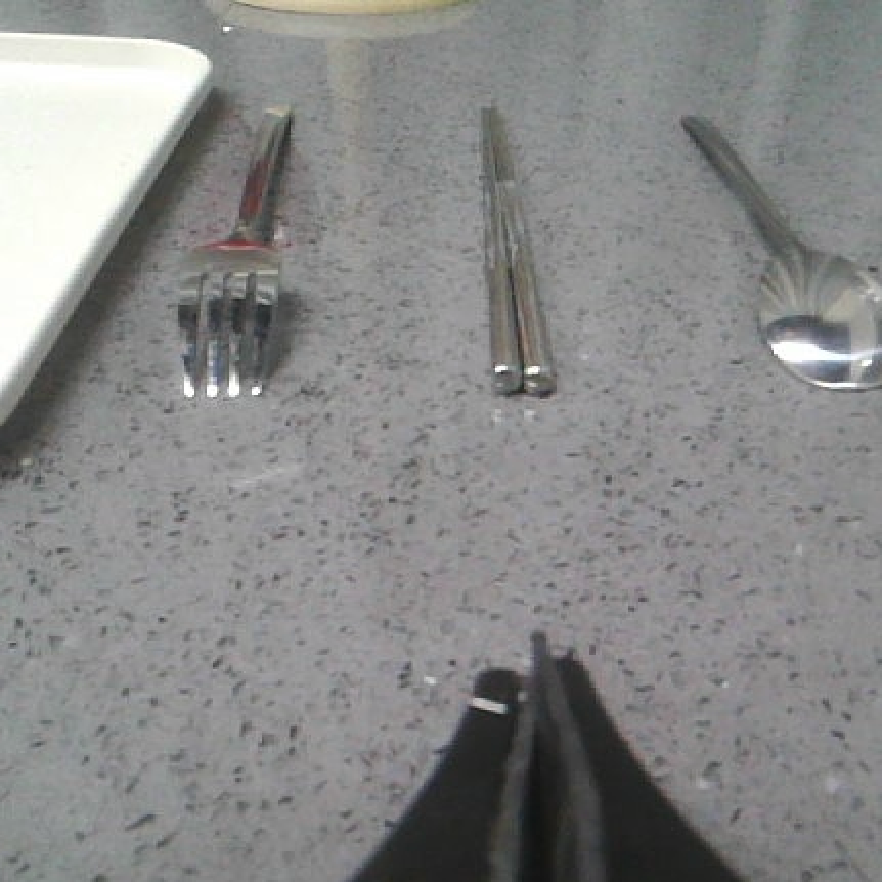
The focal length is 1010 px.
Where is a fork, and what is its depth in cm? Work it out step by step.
Position in the image: (240, 269)
Edge pixels: (193, 249), (278, 256)
Apparent size = √((278 - 193)² + (256 - 249)²) = 85 px
Real size ≈ 2.2 cm
Depth = focal length × real size / apparent size = 1010 × 2.2 / 85 = 26.1 cm
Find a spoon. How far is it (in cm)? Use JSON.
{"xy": [815, 307], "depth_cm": 27.2}
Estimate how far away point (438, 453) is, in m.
0.216
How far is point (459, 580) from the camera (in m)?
0.185
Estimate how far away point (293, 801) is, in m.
0.148
